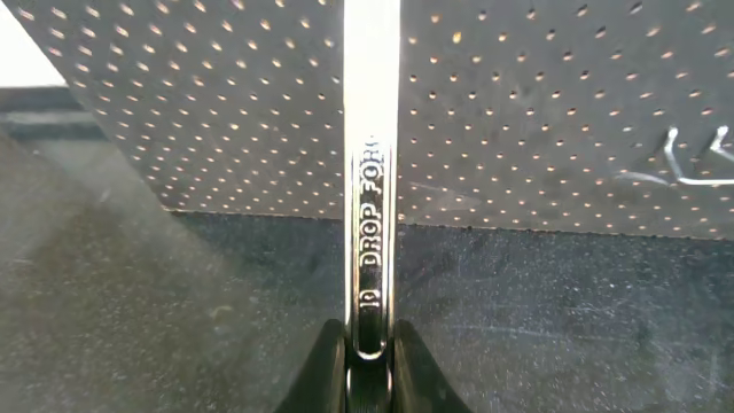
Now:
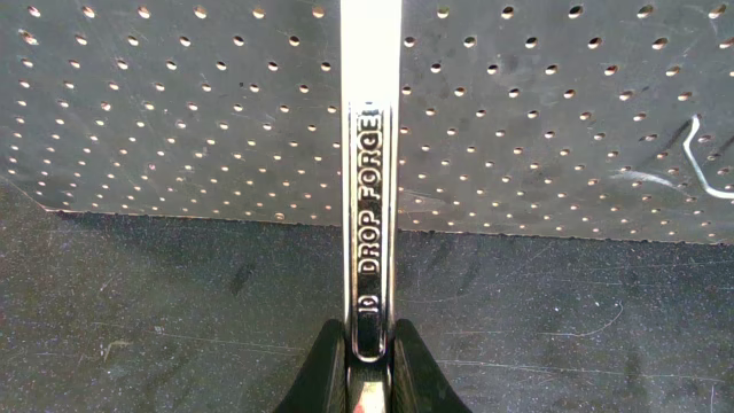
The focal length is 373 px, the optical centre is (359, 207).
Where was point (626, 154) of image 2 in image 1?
[622, 158]
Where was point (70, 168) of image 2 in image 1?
[194, 174]
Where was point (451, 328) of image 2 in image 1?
[486, 302]
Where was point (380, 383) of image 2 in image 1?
moved
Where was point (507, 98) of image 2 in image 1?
[525, 115]
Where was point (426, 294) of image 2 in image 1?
[465, 275]
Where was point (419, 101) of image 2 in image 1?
[459, 119]
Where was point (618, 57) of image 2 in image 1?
[604, 85]
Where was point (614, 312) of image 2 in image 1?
[626, 293]
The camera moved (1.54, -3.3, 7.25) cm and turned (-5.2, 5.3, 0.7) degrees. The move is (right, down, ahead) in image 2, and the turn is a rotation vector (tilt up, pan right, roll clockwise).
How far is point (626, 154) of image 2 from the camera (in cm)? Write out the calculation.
Match in image 1: (622, 158)
Lens distortion: small
Corrected for the turn = (622, 158) rotated by (5.2, -5.3, -0.7) degrees = (576, 124)
Shift in x = 576 - 626 = -50 px
Pixels from centre = 576 - 359 = 217 px
Depth = (focal length × move right - pixels from centre × move ahead) / shift = (373 × 1.54 - 217 × 7.25) / (-50) = (574.42 - 1573.25) / (-50) = -998.83 / (-50) = 20.0 cm
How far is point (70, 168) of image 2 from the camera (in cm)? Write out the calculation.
Match in image 1: (194, 174)
Lens distortion: small
Corrected for the turn = (194, 174) rotated by (5.2, -5.3, -0.7) degrees = (148, 139)
Shift in x = 148 - 70 = 78 px
Pixels from centre = 148 - 359 = -211 px
Depth = (focal length × move right - pixels from centre × move ahead) / shift = (373 × 1.54 - (-211) × 7.25) / 78 = (574.42 - (-1529.75)) / 78 = 2104.17 / 78 = 27.0 cm
